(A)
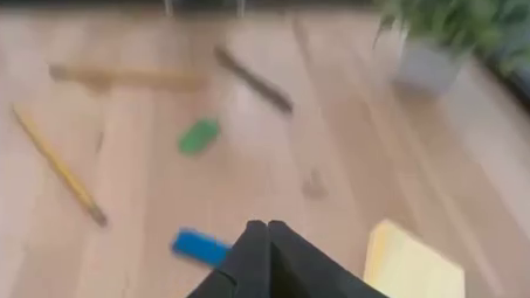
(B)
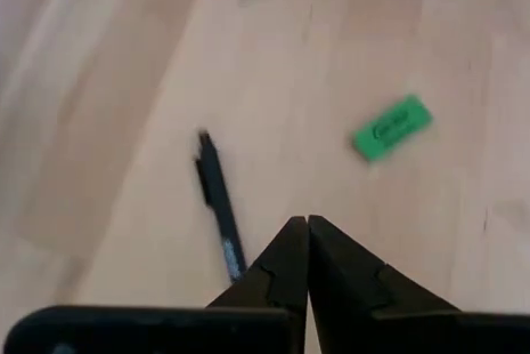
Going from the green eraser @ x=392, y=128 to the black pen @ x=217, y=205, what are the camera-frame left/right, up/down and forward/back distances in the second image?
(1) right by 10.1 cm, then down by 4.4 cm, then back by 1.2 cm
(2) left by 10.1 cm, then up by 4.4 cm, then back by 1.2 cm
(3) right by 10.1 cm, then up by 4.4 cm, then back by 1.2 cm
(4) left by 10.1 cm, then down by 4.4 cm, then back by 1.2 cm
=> (4)
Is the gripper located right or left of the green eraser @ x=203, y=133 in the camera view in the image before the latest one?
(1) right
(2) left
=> (1)
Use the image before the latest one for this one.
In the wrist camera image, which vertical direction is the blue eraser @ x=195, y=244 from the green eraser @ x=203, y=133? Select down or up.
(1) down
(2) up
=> (1)
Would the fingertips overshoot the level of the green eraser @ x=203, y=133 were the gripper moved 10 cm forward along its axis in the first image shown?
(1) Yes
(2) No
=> (2)
